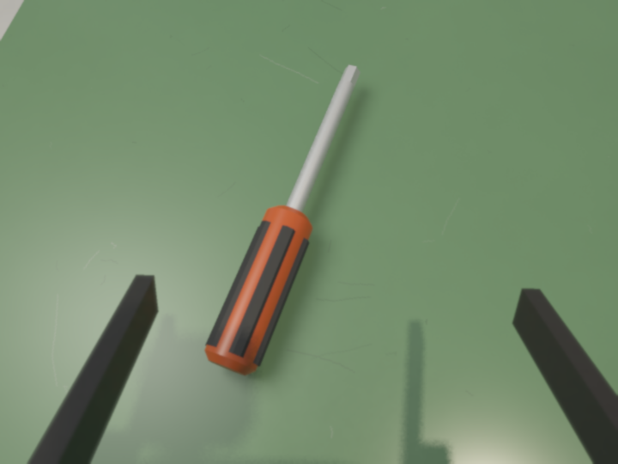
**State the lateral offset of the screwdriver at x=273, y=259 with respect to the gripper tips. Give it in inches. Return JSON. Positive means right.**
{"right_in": -0.8}

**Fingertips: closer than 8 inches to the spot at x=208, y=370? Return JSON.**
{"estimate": true}

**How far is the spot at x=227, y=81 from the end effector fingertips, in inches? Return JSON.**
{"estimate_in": 7.1}

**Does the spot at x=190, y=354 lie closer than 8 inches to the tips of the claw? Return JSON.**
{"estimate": true}

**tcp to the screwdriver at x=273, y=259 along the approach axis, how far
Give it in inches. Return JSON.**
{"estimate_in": 2.7}

